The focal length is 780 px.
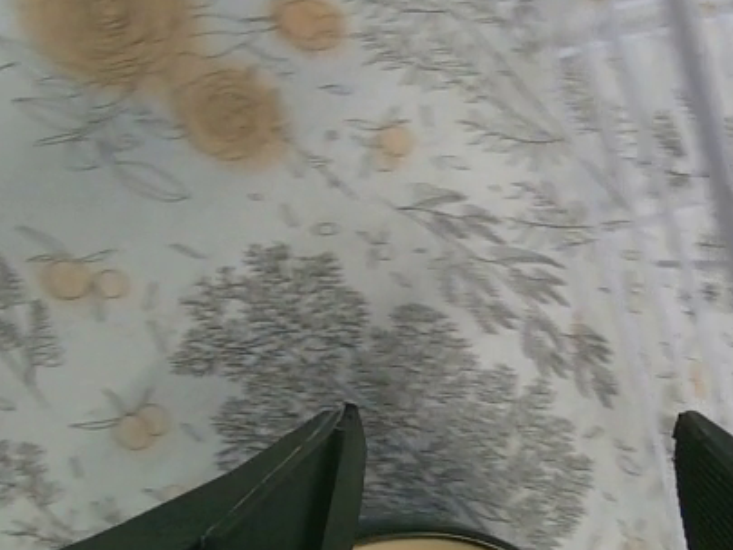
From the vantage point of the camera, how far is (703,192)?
289 mm

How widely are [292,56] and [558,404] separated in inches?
5.81

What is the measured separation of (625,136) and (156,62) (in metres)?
0.160

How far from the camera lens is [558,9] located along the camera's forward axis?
0.912 feet

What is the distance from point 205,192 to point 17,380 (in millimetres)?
74

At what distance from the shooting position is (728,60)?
11.56 inches

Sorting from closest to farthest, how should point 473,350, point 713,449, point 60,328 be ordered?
point 713,449 → point 60,328 → point 473,350

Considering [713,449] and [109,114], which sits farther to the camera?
[109,114]

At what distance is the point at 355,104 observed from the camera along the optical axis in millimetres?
262

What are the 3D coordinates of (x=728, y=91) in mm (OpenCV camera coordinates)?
(144, -74, 293)

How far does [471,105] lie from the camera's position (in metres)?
0.270

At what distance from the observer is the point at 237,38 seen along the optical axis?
25.5 cm

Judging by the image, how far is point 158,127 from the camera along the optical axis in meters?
0.250

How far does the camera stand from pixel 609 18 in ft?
0.927

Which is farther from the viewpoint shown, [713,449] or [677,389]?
[677,389]

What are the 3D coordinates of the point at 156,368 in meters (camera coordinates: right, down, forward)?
(-0.061, 0.028, 0.247)

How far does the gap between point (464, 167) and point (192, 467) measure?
5.13 inches

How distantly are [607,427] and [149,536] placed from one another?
0.221 meters

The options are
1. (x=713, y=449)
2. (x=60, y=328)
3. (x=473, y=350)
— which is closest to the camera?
(x=713, y=449)

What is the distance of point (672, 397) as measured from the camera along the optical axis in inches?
11.18

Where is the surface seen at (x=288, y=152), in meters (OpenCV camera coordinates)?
(-0.023, -0.038, 0.257)

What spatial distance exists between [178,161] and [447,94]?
89 millimetres

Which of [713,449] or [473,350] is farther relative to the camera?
[473,350]
